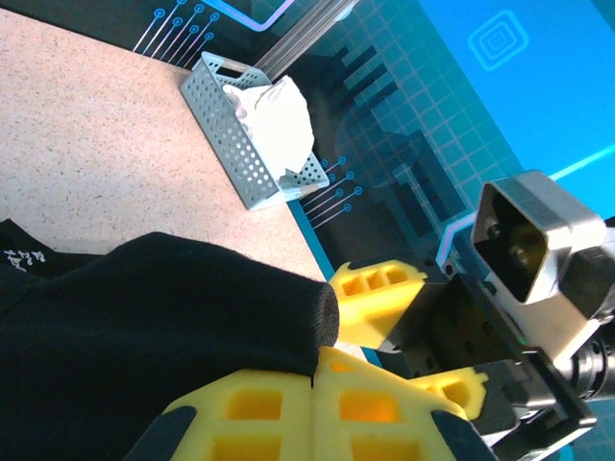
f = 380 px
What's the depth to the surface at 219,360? ~8.4 cm
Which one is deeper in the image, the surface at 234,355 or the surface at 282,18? the surface at 282,18
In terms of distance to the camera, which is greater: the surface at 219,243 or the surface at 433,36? the surface at 433,36
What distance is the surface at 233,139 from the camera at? ~65.0 cm
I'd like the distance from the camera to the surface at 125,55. ~62.2 cm
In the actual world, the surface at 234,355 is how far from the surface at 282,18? ~79.7 cm
